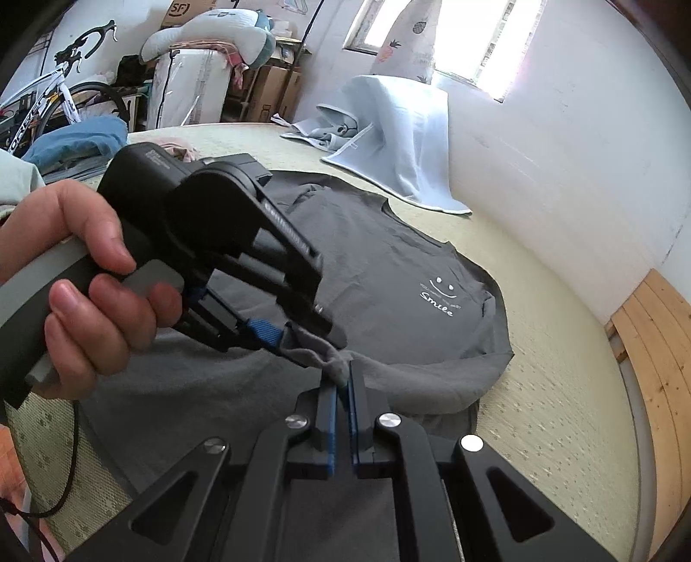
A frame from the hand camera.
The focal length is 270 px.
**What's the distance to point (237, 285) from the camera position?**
28.1cm

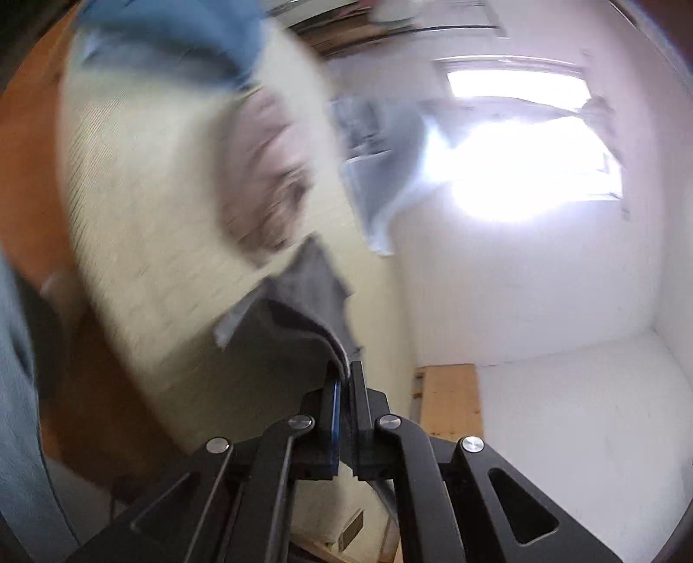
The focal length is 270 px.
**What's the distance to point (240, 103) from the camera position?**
37.7cm

